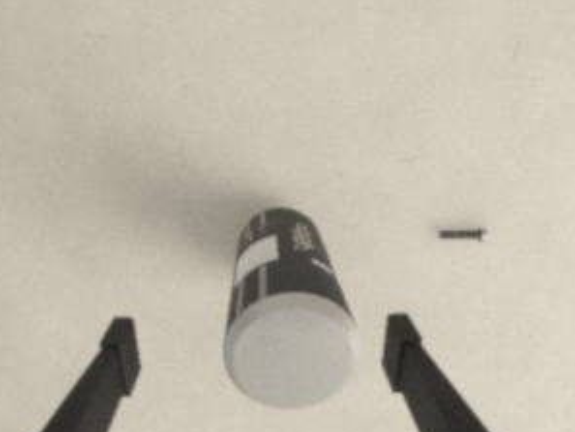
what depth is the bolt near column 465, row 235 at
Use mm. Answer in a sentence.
That's 295 mm.
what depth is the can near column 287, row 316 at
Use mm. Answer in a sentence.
That's 163 mm.
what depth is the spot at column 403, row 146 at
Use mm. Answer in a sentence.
That's 285 mm.
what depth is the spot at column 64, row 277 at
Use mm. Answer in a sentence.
That's 296 mm.
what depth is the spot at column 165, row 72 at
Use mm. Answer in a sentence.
That's 265 mm.
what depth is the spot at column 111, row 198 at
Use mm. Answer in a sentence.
That's 283 mm.
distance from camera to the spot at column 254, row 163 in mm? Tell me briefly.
Around 283 mm.
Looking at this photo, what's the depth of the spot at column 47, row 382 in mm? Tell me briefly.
318 mm.
